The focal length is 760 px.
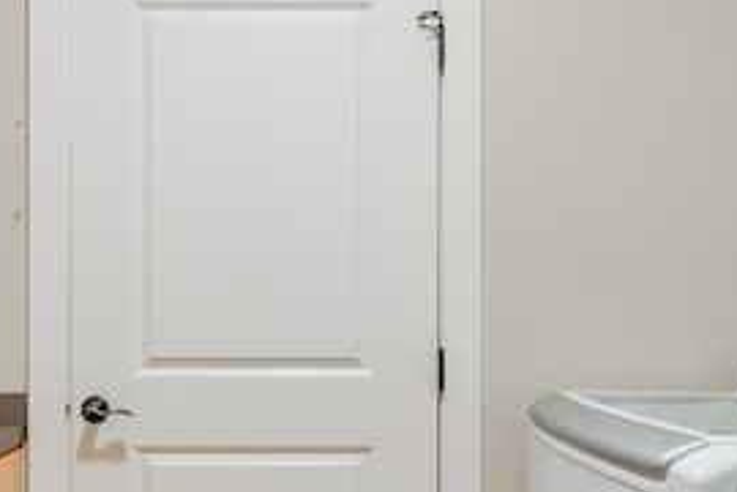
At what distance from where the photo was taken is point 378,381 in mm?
1821

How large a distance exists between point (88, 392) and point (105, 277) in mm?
280

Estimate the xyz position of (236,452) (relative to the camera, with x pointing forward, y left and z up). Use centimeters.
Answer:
(176, 33, -50)

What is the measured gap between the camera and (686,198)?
197cm

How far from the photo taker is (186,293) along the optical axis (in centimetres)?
178

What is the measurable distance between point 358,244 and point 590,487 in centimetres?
78

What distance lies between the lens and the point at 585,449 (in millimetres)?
1340

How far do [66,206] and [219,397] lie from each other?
589mm

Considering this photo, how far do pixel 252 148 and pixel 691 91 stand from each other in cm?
107

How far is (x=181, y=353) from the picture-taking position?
177 cm

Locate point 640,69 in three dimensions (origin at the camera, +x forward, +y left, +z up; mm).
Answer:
(1984, -640, 414)

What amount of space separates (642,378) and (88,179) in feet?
4.68

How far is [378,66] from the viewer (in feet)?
6.20

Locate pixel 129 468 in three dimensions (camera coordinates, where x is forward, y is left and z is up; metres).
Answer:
(1.73, 0.58, -0.54)

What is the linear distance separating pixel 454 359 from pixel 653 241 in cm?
56

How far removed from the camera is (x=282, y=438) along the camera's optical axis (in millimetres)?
1779

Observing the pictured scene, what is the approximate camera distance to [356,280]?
1.84 meters

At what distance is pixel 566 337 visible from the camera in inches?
75.0
